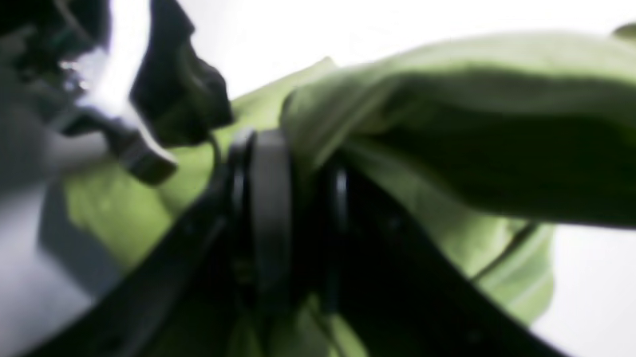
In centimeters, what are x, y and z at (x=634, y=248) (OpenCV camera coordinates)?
(22.3, 5.0, 31.6)

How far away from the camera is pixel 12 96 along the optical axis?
0.21m

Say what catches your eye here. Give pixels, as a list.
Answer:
- green cloth (505, 107)

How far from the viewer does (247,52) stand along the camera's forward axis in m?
0.25

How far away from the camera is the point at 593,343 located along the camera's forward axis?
0.30 metres

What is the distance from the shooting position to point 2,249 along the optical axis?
0.678 feet

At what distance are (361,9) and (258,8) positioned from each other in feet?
0.21

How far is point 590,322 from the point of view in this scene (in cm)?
29.8

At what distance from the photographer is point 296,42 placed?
26.3 cm

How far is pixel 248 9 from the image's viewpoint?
0.26 m

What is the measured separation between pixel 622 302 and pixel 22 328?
371mm

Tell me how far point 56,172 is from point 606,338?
1.171 feet

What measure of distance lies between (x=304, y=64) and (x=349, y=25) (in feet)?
0.13

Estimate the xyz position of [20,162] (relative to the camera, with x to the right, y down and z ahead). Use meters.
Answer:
(-0.149, -0.008, 0.212)

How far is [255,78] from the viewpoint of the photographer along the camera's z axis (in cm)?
25.2
